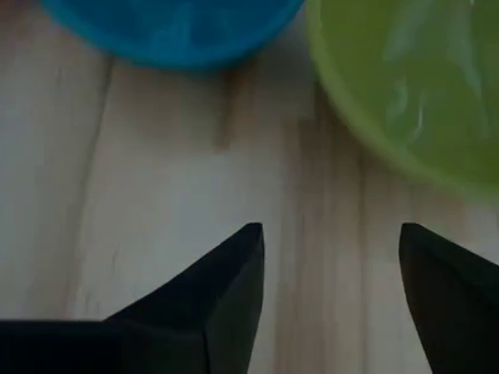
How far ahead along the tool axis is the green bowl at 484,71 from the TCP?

Approximately 7.1 in.

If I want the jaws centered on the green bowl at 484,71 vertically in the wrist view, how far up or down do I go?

Up by 1.0 in.

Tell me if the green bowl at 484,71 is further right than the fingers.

Yep.

